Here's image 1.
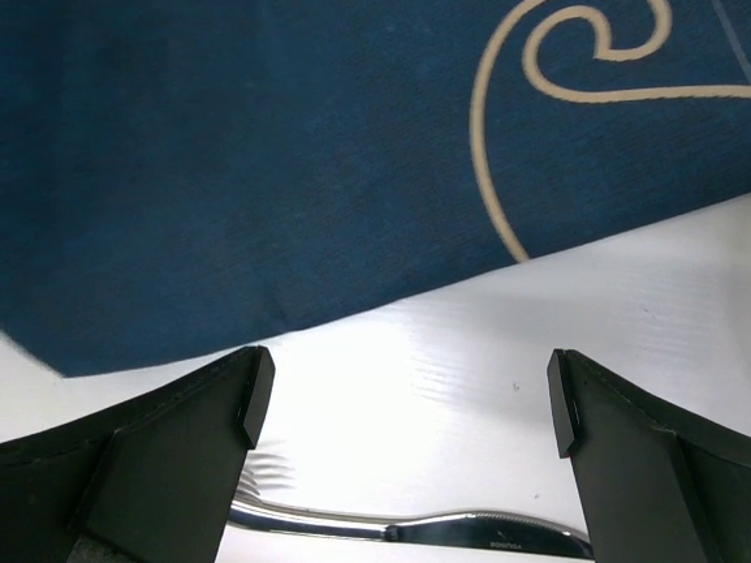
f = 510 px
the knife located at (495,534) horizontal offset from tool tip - 4 centimeters to the right
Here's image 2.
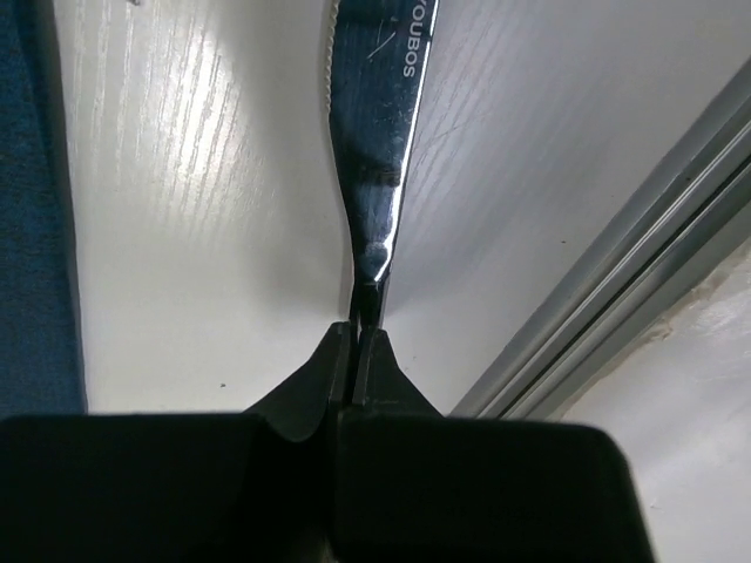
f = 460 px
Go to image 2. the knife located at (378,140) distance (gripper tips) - 7 centimeters
